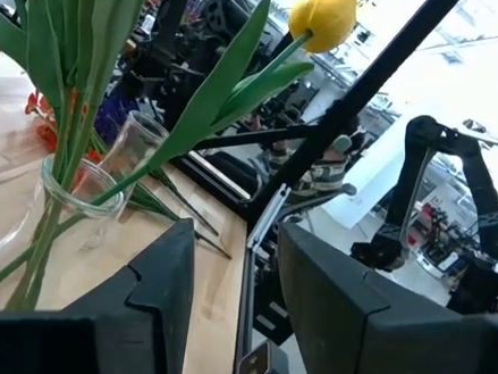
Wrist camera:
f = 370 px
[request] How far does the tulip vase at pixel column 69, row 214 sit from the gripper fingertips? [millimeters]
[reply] Approximately 111 mm.
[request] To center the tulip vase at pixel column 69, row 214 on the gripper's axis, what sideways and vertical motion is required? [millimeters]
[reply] Left 80 mm / down 26 mm.
